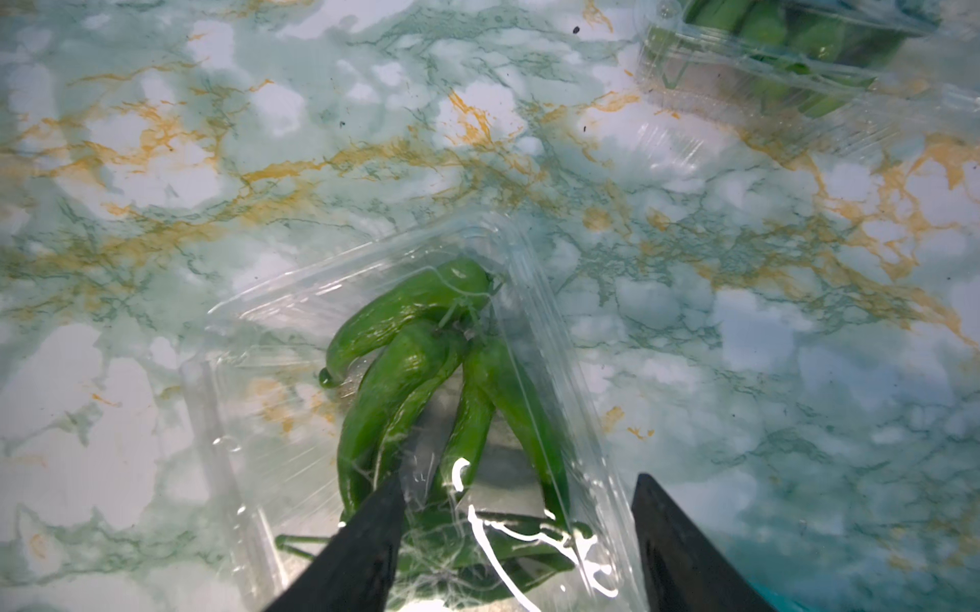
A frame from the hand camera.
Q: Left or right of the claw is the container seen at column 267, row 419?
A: left
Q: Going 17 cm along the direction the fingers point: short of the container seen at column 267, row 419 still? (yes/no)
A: no
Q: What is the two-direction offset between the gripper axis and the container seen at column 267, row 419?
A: 12.8 cm left / 4.5 cm down
